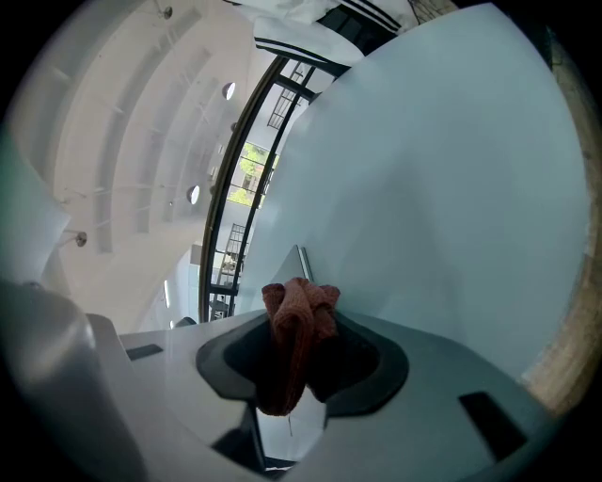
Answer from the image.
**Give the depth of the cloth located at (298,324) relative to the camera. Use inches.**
About 2.8 inches.

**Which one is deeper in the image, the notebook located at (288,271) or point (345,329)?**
The notebook located at (288,271).

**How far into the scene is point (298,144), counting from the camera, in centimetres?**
About 39.7 centimetres.

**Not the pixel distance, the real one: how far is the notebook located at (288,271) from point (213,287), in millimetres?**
About 933 millimetres.

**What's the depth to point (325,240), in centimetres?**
About 16.5 centimetres.

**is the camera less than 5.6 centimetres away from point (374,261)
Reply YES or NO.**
NO.

